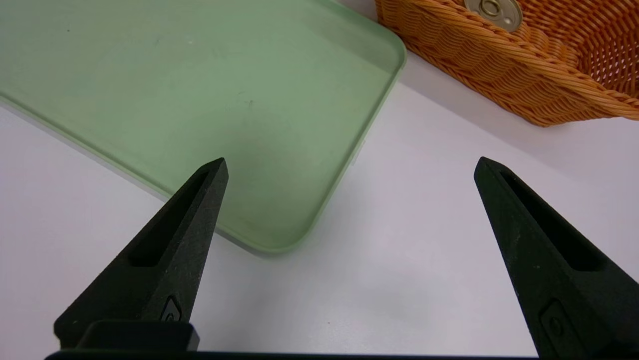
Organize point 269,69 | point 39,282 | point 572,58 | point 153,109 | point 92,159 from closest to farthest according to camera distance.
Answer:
point 39,282
point 92,159
point 153,109
point 269,69
point 572,58

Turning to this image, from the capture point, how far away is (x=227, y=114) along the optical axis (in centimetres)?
29.4

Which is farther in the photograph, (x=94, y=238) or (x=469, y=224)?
(x=469, y=224)

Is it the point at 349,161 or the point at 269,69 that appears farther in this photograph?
the point at 269,69

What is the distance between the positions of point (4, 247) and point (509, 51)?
414 millimetres

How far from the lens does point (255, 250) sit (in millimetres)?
257

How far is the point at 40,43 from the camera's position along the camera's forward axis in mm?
291

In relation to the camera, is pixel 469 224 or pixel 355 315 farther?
pixel 469 224

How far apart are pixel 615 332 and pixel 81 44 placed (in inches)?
15.65

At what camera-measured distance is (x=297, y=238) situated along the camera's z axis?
26.5 cm

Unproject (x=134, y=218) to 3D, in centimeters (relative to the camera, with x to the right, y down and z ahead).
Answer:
(-14.7, 2.8, 25.2)

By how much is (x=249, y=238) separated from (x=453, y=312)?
17.6 cm

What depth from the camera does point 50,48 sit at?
291 mm

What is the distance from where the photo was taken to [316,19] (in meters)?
0.350

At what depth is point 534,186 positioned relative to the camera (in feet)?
1.047

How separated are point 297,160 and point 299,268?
3.64 inches

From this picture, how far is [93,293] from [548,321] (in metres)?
0.102

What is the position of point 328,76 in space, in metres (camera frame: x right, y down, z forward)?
(0.006, -0.106, 0.326)

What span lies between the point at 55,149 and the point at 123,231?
0.305 ft

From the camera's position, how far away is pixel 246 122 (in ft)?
0.965

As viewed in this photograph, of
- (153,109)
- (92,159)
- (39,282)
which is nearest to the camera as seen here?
(39,282)

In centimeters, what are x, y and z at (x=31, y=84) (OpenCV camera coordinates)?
(-25.1, -8.5, 27.7)

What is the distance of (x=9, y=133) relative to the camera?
261mm
